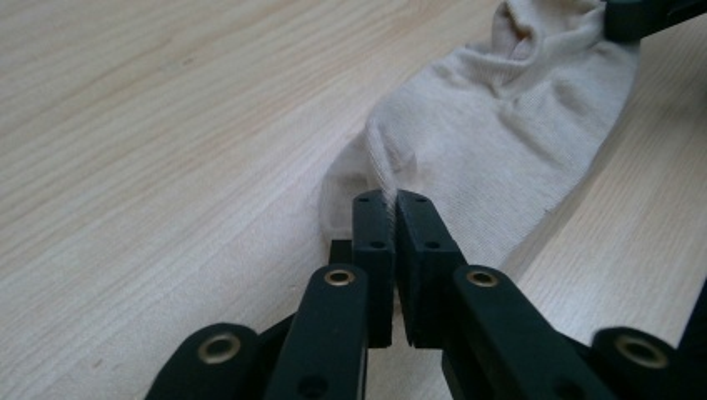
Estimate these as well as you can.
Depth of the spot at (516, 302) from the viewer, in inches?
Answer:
2.5 in
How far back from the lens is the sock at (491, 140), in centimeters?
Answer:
16.1 cm
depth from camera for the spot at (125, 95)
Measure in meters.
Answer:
0.177 m
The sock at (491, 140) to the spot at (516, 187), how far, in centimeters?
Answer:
2.7 cm
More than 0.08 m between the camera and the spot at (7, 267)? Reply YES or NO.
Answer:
YES
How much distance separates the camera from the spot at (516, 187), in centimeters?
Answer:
14.5 cm
